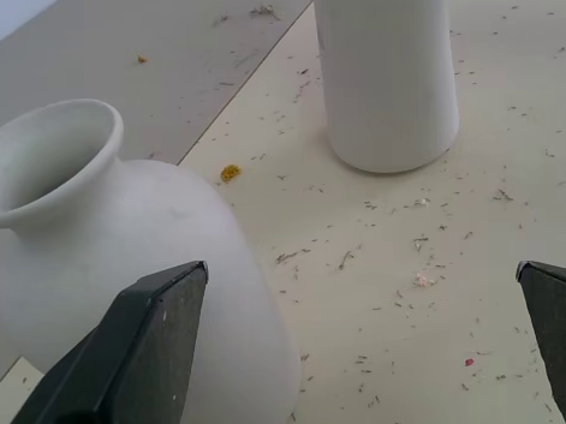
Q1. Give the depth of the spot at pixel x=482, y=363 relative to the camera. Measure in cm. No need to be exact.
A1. 19 cm

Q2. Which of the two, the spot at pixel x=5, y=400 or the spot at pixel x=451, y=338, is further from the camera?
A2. The spot at pixel x=5, y=400

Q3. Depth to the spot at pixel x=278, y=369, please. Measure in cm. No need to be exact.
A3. 19 cm

